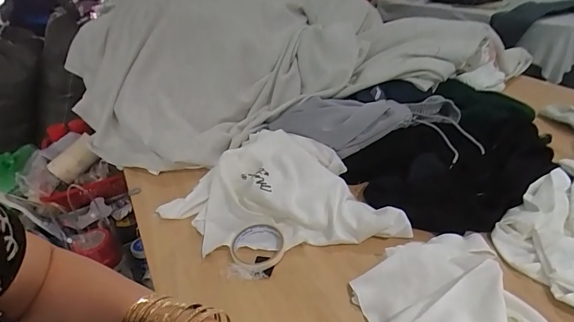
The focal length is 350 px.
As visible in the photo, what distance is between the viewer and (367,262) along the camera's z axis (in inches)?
20.80

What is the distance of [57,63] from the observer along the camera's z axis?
6.588ft

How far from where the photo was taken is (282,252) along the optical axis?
0.55 meters

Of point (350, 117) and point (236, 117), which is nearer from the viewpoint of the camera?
point (350, 117)

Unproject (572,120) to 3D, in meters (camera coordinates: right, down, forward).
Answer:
(0.650, -0.093, 0.785)

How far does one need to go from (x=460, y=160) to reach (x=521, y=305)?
0.30m

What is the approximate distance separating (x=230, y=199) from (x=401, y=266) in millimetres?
310

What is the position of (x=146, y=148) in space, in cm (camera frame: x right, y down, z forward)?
(-32.8, -3.0, 80.8)

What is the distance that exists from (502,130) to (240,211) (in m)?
0.52

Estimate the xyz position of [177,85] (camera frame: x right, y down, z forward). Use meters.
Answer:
(-0.271, -0.187, 0.854)

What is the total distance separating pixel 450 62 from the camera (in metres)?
0.78

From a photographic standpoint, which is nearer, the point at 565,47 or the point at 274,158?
the point at 274,158

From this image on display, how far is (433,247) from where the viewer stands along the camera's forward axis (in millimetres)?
501

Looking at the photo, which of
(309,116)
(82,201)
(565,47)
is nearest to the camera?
(309,116)

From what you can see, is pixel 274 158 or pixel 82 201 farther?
pixel 82 201

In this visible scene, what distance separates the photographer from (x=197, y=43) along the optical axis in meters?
0.79

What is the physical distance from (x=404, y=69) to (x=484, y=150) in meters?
0.24

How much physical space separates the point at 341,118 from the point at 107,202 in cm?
83.7

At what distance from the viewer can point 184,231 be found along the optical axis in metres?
0.62

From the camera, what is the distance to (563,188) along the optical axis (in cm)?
59.1

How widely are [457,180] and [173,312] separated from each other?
0.52m

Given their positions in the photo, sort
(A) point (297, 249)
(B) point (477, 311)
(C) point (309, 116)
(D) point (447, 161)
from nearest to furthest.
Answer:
(B) point (477, 311), (A) point (297, 249), (D) point (447, 161), (C) point (309, 116)

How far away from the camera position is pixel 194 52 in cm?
79.5
